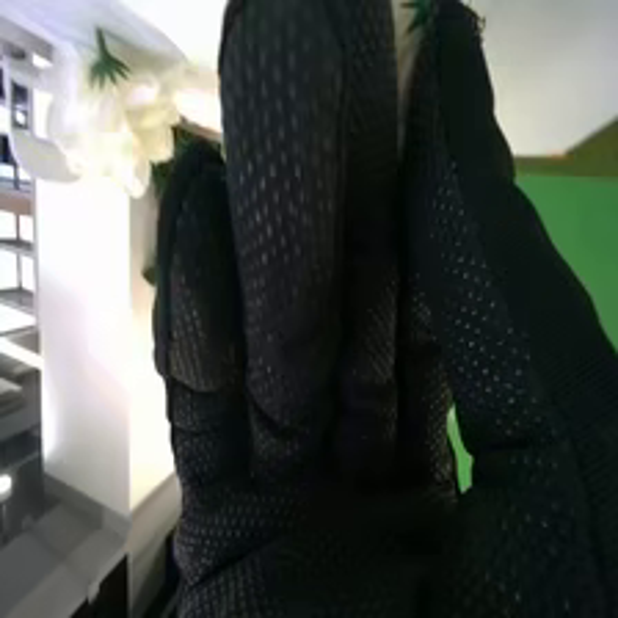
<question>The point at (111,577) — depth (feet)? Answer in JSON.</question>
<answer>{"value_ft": 9.0}</answer>
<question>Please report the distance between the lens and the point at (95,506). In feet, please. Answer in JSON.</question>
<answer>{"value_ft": 9.6}</answer>
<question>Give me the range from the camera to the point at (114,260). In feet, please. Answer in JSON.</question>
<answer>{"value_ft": 8.8}</answer>
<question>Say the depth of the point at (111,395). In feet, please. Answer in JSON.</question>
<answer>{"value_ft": 9.2}</answer>
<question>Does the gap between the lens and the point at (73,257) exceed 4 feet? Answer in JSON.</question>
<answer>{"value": true}</answer>
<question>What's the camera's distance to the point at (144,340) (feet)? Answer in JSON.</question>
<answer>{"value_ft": 9.4}</answer>
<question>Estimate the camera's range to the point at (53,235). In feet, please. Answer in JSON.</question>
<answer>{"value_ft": 9.2}</answer>
